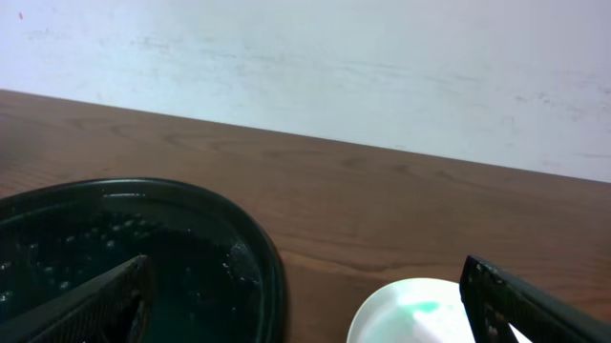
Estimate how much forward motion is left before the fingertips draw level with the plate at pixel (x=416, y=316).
12.5 cm
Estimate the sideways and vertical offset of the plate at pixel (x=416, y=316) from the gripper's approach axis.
Right 10.1 cm and down 16.2 cm
